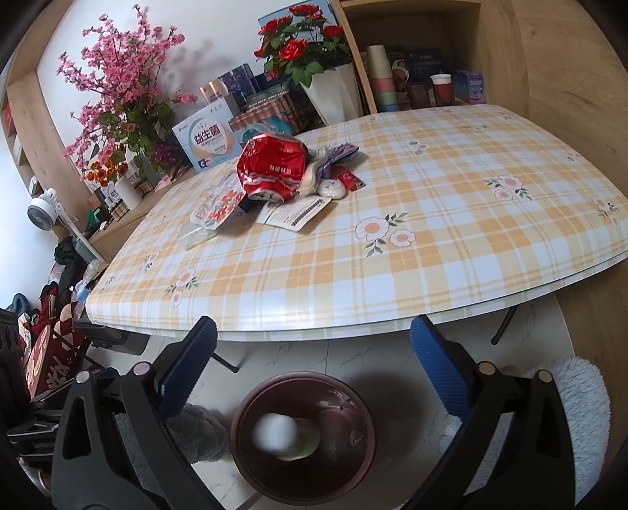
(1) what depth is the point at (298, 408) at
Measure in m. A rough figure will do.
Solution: 0.47 m
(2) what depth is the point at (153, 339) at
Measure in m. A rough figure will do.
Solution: 0.94 m
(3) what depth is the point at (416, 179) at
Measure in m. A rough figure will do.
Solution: 0.30 m
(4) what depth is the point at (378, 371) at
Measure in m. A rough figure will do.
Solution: 0.58 m
